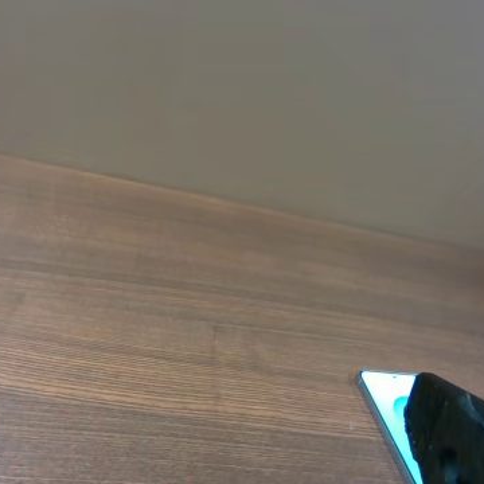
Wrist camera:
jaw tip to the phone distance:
32.4 cm.
